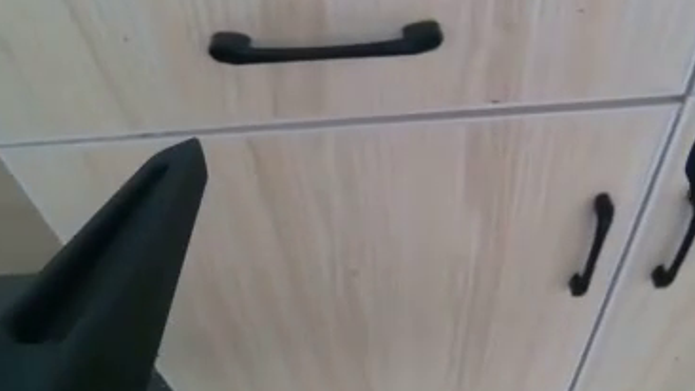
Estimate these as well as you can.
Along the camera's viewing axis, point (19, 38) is 36.5 centimetres out.
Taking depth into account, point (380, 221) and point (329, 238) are 5.0 centimetres apart.
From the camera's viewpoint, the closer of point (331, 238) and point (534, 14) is point (534, 14).
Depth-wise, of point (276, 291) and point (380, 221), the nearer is point (380, 221).
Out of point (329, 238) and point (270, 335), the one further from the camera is point (270, 335).
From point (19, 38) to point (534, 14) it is 29.6 centimetres.
